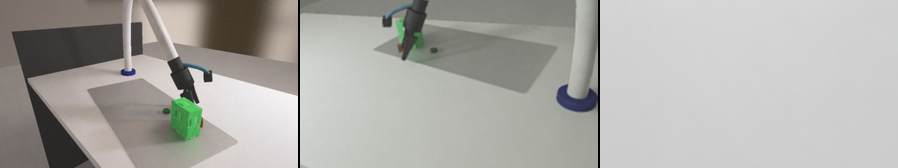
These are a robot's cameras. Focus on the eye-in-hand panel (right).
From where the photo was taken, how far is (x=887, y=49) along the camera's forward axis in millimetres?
137

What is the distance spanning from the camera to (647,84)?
0.15 metres

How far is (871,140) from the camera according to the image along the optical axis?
0.431 feet

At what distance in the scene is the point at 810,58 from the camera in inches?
5.52

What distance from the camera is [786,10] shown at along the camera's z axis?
145mm

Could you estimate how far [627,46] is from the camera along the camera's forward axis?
5.97 inches

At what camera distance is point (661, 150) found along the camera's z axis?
0.466 ft

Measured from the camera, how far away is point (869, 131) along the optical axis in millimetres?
132
